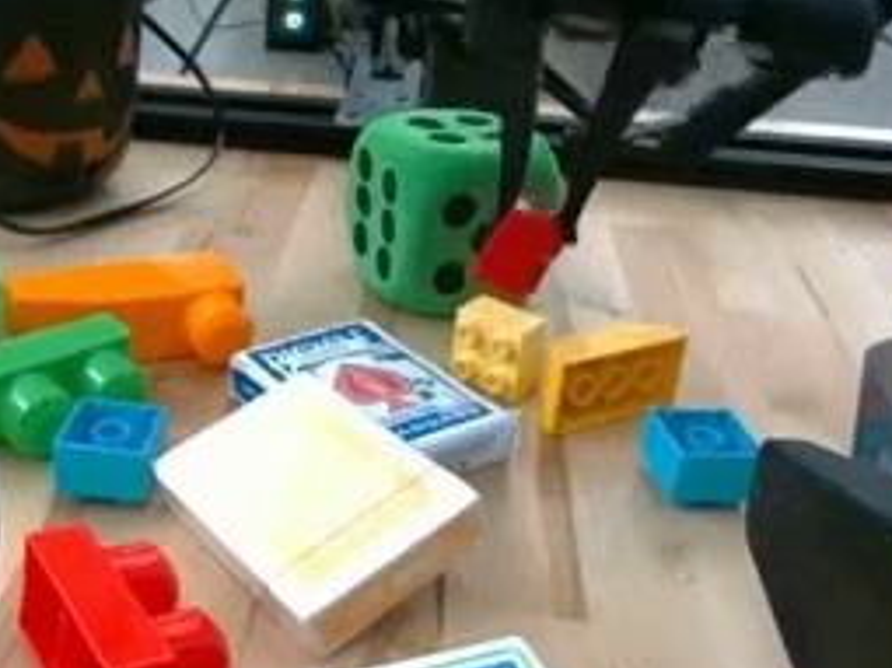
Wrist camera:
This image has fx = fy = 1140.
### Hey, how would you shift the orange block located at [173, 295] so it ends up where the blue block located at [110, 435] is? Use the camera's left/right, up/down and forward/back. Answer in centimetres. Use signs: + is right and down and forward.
-1.5, 4.9, -7.9

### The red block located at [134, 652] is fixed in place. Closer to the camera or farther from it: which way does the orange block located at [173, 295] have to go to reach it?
closer

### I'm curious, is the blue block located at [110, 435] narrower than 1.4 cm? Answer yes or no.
no

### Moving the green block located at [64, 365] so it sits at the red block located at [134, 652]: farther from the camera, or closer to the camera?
closer

